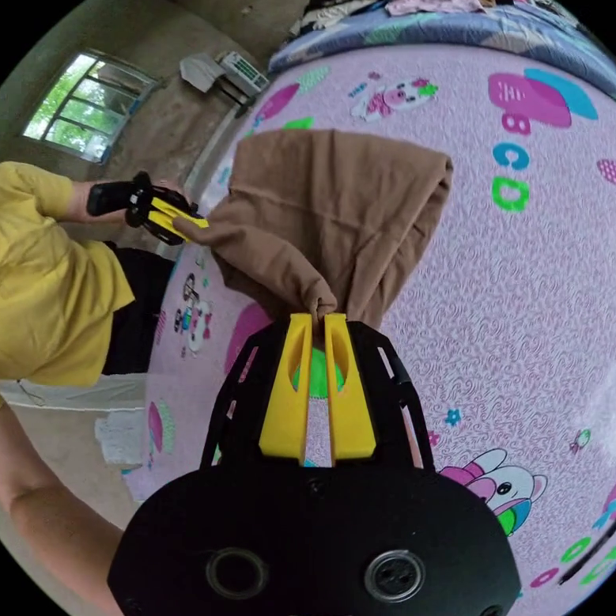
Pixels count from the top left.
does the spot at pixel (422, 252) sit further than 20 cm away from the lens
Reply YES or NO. NO
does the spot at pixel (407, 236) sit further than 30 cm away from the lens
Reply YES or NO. NO
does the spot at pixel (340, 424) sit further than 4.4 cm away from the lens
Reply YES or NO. YES
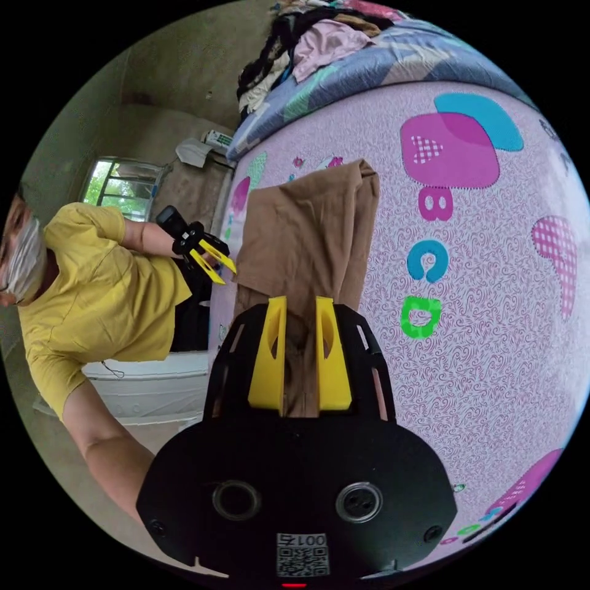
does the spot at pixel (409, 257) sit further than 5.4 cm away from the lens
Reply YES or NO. YES
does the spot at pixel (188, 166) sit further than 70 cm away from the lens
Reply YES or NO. YES
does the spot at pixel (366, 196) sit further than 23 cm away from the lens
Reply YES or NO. NO
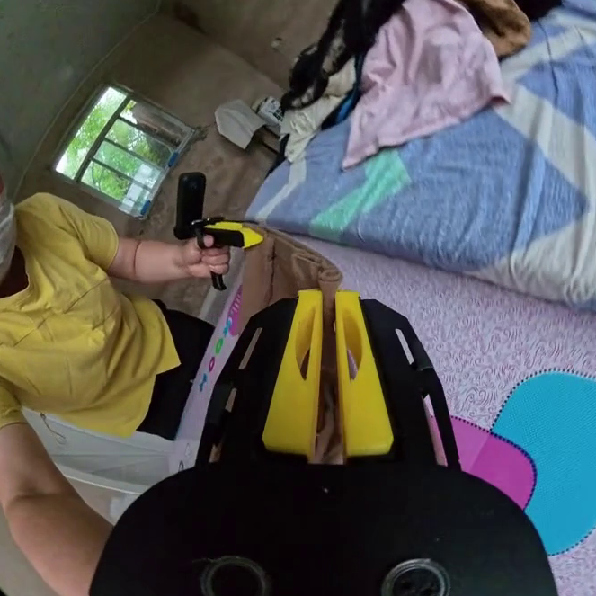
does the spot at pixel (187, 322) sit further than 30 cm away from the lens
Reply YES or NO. YES
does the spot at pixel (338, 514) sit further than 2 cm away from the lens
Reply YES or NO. YES
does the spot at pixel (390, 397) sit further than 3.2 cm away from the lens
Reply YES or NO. YES
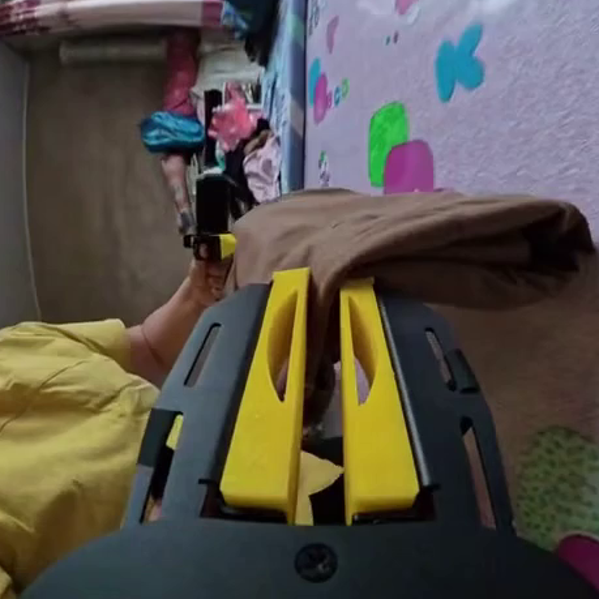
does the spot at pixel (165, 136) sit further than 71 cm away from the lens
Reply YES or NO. YES
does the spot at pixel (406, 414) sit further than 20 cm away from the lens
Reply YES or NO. NO
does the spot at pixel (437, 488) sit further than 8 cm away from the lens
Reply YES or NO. NO
